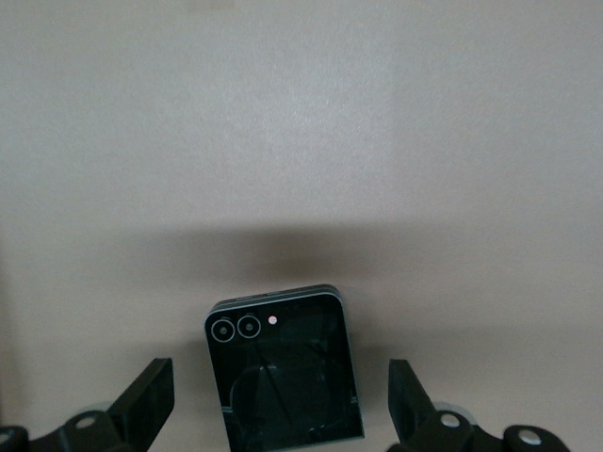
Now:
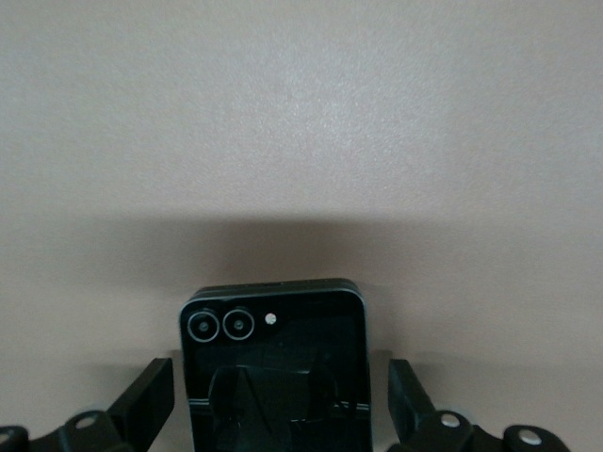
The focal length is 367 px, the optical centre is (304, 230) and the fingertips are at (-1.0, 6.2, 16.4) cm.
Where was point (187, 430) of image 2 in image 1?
[220, 422]
